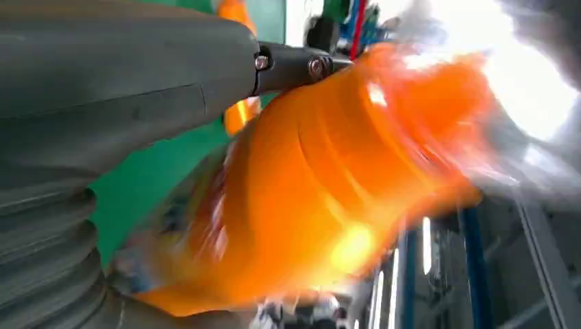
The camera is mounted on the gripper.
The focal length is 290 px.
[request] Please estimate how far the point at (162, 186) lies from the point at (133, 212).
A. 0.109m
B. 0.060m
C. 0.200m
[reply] B. 0.060m
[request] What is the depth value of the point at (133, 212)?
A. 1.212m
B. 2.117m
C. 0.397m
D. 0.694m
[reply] C. 0.397m
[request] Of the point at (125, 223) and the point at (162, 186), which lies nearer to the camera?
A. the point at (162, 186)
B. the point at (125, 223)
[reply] B. the point at (125, 223)
